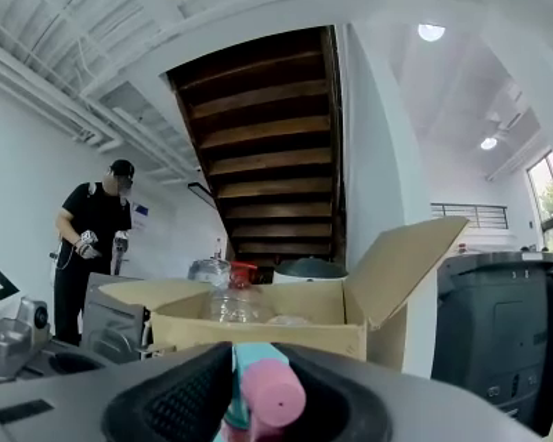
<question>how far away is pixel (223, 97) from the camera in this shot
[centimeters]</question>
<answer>153.8 cm</answer>
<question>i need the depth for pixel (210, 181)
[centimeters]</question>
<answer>193.0 cm</answer>
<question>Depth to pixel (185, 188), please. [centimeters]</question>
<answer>316.9 cm</answer>
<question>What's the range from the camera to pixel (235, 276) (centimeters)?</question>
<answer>83.2 cm</answer>
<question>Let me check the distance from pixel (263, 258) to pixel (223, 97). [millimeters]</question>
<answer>1824 mm</answer>
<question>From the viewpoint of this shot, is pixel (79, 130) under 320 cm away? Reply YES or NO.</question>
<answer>YES</answer>
